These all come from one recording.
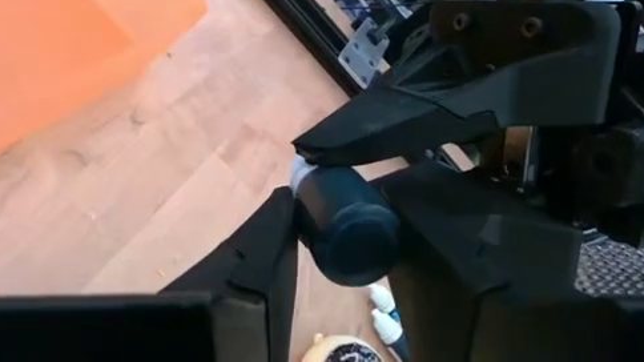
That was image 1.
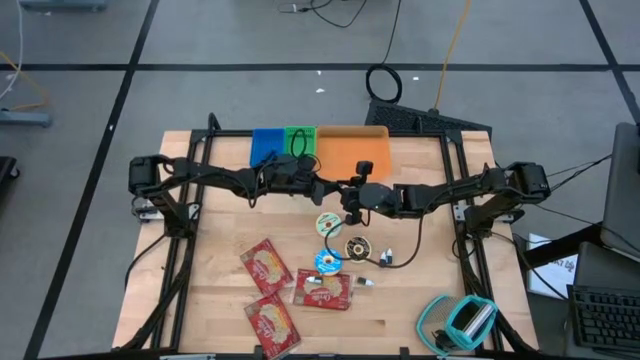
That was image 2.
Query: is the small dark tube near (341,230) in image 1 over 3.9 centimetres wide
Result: no
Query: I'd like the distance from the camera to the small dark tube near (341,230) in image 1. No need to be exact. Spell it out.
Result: eight centimetres
